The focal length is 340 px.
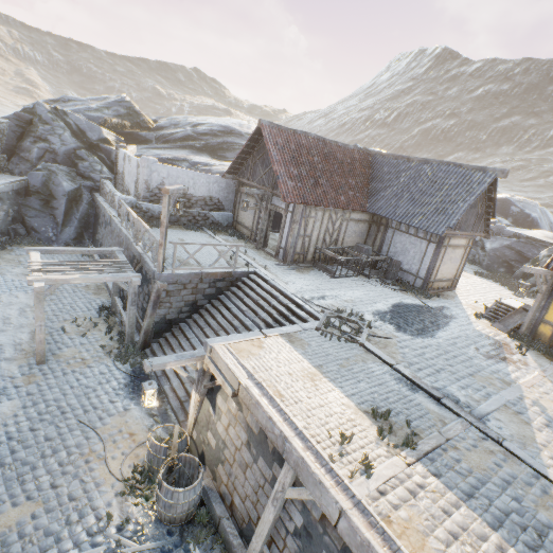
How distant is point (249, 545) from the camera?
6.79 metres

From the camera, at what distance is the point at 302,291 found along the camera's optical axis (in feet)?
43.4

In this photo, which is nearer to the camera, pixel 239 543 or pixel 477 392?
pixel 239 543

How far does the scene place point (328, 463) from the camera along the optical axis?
5781 mm

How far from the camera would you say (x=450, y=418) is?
25.3ft

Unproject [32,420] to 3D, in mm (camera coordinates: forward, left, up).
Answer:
(9391, 6659, -3918)

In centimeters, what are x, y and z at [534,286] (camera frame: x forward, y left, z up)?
(2006, -1551, -60)

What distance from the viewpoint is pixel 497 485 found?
6.13 m

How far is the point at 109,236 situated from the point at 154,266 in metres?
7.98

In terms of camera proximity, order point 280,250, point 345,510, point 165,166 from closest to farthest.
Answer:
point 345,510, point 280,250, point 165,166

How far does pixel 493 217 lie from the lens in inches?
646

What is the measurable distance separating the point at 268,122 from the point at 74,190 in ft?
45.5

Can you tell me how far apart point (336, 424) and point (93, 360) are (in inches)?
366

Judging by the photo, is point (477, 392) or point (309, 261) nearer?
point (477, 392)

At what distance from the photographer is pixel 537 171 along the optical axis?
65992 mm

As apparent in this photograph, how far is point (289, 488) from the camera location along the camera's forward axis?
6.21m

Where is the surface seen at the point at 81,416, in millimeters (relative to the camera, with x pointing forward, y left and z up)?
(9792, 5571, -4005)

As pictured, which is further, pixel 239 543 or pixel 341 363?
pixel 341 363

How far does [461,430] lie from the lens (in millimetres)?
7348

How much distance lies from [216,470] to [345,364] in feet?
13.5

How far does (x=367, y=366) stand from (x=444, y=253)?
9130 millimetres

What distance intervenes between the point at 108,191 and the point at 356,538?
68.0ft

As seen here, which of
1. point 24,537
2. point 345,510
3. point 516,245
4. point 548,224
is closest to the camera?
point 345,510
